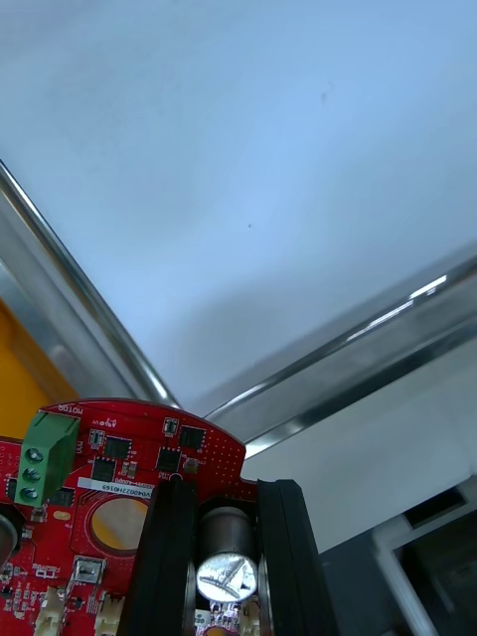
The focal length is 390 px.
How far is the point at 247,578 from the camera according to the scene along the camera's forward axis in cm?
8.6

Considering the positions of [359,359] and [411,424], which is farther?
[411,424]

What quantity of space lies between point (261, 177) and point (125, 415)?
134 mm

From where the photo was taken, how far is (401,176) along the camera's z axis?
198 millimetres

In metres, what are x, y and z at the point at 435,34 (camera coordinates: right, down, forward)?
(0.096, -0.127, 0.179)

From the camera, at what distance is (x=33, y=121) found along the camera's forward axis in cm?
17.1

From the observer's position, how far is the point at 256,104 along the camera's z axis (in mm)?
180

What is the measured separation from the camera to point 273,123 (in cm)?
18.3

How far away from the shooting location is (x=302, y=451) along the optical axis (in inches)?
9.72

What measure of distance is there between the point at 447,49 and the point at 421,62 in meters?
0.01

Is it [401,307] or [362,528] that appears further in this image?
[362,528]

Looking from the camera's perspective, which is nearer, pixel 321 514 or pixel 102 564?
pixel 102 564

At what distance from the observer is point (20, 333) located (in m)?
0.20

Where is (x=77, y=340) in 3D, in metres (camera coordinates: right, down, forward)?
(-0.078, 0.016, 0.200)

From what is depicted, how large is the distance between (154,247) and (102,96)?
70 millimetres

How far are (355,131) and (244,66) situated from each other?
2.39 inches

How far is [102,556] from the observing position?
108mm

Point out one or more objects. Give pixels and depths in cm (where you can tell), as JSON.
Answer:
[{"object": "red circuit board", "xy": [138, 462], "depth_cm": 10.5}, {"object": "green terminal block", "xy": [45, 462]}, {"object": "white sticker", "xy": [118, 486], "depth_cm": 10.5}]
